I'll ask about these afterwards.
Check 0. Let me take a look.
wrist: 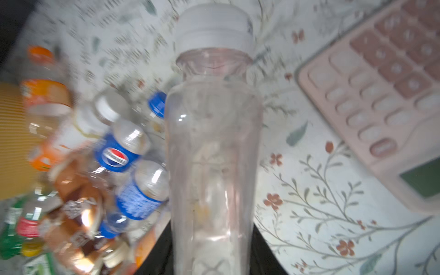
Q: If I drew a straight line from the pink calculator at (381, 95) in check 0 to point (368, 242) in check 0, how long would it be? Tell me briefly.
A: I'd say 13 centimeters.
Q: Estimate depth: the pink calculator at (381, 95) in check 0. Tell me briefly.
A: The camera is 13 centimeters from the pink calculator at (381, 95) in check 0.
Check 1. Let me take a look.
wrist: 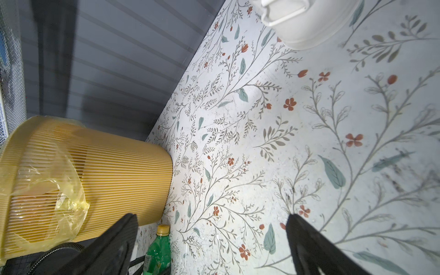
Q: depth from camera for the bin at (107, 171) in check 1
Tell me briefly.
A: It's 33 centimeters away.
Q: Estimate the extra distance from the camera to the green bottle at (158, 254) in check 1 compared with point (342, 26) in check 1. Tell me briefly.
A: The green bottle at (158, 254) in check 1 sits 19 centimeters further back.
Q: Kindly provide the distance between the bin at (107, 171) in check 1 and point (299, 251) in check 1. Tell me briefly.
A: Approximately 37 centimeters.
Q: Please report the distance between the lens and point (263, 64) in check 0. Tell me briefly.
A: 19 centimeters.
